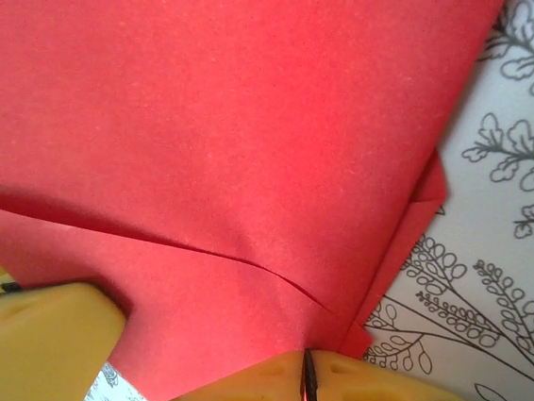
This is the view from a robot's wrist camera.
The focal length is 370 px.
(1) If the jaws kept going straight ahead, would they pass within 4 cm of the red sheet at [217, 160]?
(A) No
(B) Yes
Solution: A
